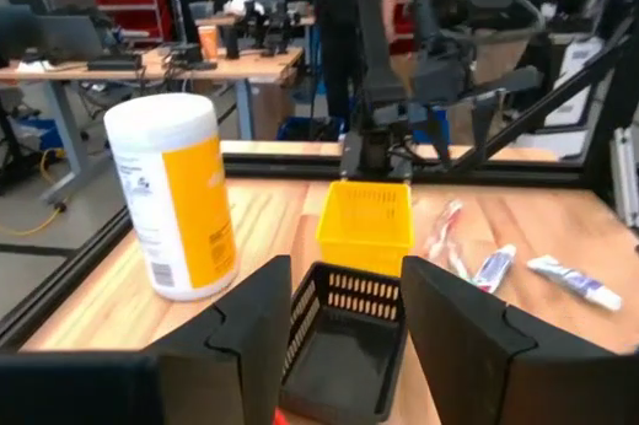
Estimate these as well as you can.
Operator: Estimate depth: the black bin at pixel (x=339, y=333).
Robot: about 0.411 m
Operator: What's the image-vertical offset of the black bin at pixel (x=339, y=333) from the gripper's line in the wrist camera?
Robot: down 0.207 m
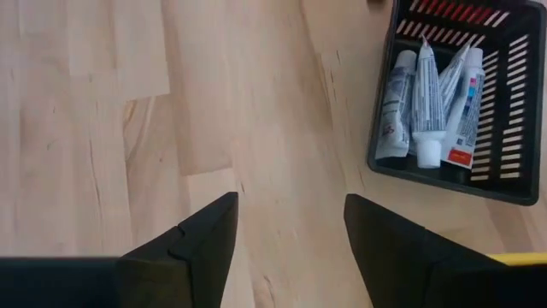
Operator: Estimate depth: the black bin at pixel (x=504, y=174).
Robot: about 0.201 m
